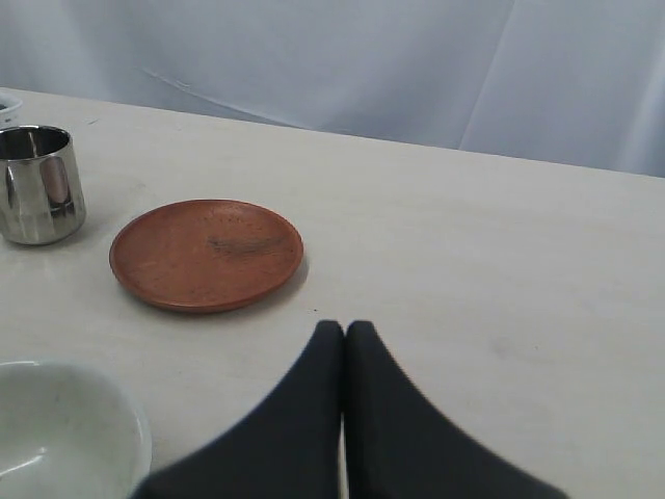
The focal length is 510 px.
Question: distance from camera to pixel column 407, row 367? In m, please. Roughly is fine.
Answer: 0.35 m

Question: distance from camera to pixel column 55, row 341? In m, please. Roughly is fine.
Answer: 0.35 m

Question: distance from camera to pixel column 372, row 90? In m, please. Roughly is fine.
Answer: 0.71 m

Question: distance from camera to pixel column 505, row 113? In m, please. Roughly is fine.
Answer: 0.70 m

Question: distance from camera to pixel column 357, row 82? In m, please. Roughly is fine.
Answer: 0.71 m

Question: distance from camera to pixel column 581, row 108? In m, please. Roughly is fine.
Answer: 0.68 m

